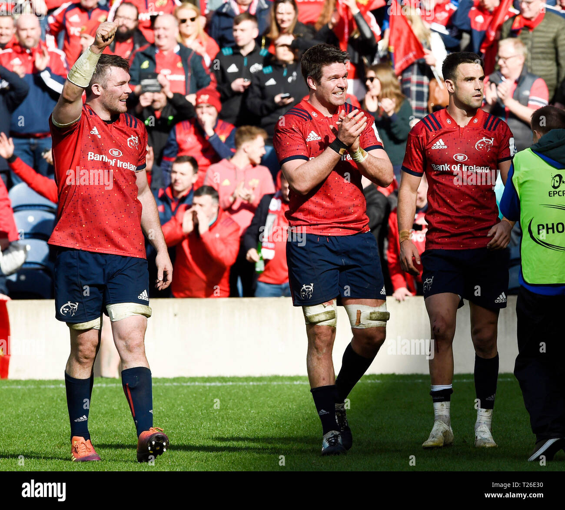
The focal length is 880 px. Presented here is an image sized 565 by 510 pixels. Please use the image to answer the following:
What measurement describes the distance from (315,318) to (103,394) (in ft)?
13.9

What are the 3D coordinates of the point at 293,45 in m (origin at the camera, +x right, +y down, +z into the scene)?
(0.14, -2.66, 11.16)

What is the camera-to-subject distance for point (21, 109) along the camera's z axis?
11.8m

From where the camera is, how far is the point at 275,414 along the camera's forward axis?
24.7 feet

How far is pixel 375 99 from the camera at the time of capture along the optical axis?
10.8 metres

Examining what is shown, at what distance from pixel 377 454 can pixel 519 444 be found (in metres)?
1.03

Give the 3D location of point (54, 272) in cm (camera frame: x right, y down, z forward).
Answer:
(-138, 10, 534)

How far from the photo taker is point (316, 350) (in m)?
5.52

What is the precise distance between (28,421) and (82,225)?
2777 mm

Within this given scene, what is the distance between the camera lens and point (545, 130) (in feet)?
17.2

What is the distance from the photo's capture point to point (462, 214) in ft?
19.1

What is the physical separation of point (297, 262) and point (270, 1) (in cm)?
781

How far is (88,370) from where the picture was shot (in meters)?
5.42

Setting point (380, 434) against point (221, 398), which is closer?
point (380, 434)

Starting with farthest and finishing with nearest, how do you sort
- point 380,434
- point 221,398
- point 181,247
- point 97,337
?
point 181,247, point 221,398, point 380,434, point 97,337

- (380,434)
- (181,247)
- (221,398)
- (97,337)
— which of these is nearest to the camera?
(97,337)

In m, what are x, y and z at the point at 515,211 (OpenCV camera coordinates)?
(1.39, -0.26, 5.25)

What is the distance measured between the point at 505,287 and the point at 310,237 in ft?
4.54

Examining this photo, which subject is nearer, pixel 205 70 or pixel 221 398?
pixel 221 398

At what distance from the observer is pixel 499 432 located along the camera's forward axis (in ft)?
20.9

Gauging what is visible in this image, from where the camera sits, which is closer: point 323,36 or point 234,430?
point 234,430

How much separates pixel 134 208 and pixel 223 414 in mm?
2717

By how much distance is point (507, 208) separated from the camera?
17.3ft
